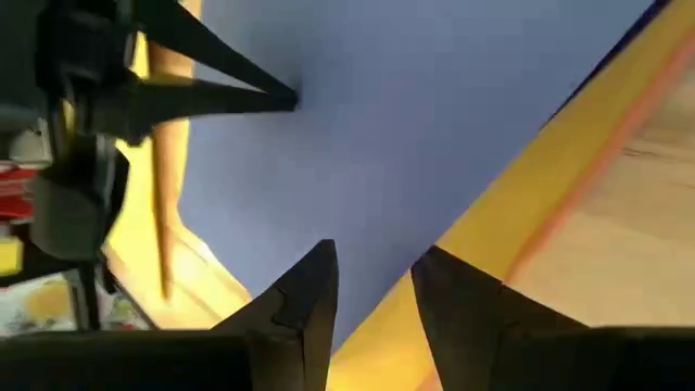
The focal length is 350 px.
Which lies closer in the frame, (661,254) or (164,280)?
(661,254)

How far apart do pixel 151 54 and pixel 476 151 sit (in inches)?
10.80

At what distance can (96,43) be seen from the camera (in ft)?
0.442

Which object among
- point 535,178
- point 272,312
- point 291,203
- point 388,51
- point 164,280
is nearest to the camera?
point 272,312

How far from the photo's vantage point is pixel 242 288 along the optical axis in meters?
0.267

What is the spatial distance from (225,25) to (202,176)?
113mm

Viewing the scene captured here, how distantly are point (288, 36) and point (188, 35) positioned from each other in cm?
5.6

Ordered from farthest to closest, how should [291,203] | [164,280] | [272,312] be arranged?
[164,280] > [291,203] > [272,312]

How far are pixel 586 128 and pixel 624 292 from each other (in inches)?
2.15

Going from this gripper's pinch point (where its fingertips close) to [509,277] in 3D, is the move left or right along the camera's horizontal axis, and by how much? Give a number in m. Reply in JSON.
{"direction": "right", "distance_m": 0.053}

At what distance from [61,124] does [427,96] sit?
0.520ft

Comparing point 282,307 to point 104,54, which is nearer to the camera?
point 282,307

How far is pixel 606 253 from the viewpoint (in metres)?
0.115

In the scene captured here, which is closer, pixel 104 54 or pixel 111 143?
pixel 104 54

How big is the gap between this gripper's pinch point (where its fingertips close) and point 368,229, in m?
0.069

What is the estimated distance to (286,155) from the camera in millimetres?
209

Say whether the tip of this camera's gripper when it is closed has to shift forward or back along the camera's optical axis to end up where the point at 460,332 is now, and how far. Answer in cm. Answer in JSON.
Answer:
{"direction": "back", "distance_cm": 3.7}

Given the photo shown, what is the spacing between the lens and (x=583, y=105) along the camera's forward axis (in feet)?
0.367

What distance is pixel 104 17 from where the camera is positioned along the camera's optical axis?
0.134 meters

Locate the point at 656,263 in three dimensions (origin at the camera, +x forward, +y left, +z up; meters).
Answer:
(0.107, -0.095, -0.020)

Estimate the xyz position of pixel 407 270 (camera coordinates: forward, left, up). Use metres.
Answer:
(0.167, -0.029, -0.035)

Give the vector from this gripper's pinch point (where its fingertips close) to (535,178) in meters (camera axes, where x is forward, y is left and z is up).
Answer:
(0.016, -0.057, 0.025)

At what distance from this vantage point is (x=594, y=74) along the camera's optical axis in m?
0.109

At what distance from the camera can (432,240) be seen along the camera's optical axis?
155 mm

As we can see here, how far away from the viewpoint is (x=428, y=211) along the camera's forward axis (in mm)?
155

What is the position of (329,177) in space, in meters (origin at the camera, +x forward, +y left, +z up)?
(0.189, 0.009, 0.011)

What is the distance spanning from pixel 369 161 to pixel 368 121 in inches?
0.74
